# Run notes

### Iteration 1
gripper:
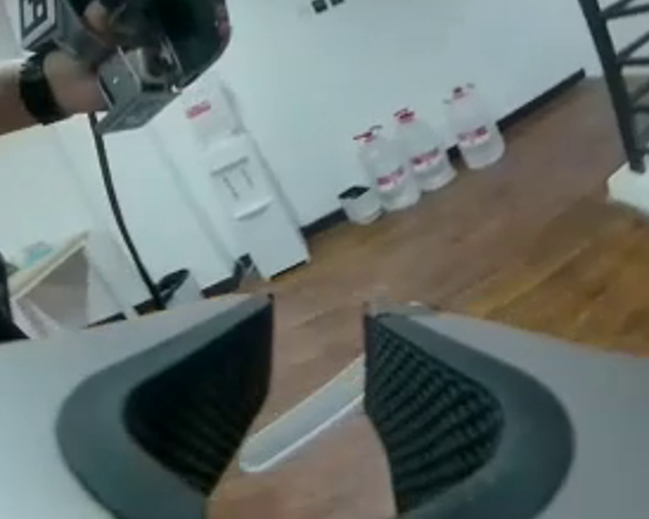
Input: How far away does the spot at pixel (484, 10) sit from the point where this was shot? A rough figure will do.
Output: 1.9m
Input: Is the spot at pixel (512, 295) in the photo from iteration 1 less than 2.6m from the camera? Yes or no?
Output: Yes
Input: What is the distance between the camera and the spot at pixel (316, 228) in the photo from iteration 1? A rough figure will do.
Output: 2.4m

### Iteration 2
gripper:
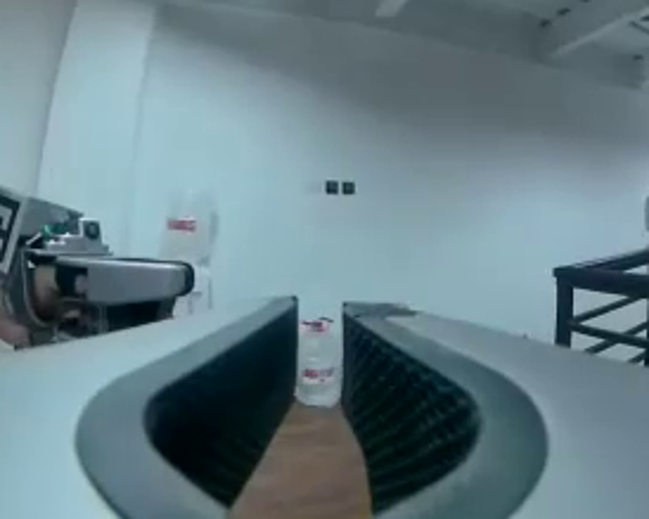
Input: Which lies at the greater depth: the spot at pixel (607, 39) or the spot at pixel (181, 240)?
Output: The spot at pixel (607, 39)
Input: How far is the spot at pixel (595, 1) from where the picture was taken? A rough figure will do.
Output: 2.0m
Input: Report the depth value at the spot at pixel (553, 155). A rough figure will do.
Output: 2.9m
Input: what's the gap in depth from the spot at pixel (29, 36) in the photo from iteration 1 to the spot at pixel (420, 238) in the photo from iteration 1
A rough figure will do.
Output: 1.6m
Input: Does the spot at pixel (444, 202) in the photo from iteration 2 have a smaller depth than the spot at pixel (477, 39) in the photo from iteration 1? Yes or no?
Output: No
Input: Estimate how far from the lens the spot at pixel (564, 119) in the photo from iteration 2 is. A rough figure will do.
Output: 2.9m
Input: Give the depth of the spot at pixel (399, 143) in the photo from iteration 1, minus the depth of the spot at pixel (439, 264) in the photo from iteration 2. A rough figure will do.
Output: -0.6m
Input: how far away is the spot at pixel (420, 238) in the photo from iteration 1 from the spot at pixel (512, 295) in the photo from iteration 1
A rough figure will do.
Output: 0.6m
